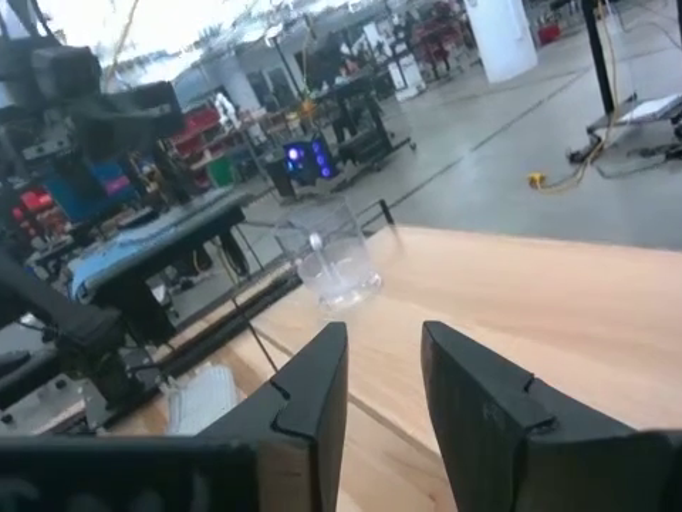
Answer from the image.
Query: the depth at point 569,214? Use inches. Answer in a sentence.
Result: Along the camera's viewing axis, point 569,214 is 101 in out.
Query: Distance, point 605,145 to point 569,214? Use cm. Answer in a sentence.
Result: Taking depth into account, point 605,145 and point 569,214 are 94 cm apart.
